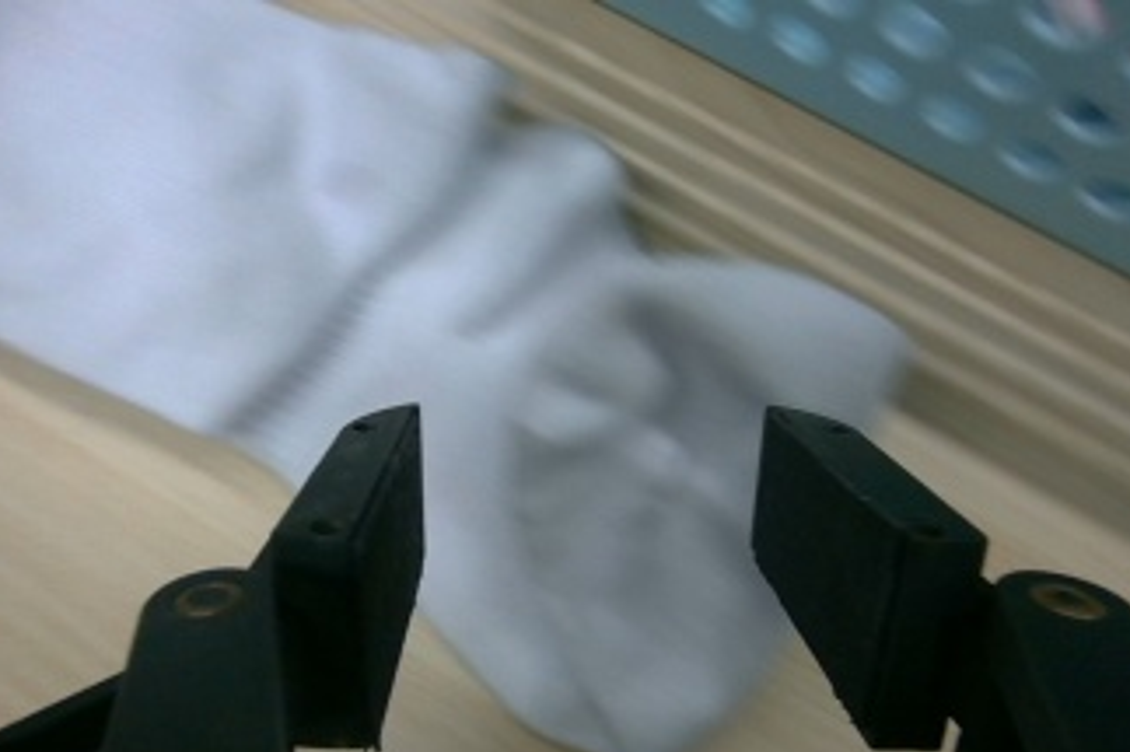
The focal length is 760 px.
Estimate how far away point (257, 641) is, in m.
0.062
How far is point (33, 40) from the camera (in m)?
0.171
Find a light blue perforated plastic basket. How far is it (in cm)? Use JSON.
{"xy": [1082, 106], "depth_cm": 11.4}
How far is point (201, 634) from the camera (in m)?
0.063
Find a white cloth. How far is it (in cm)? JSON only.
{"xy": [211, 190], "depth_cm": 16.5}
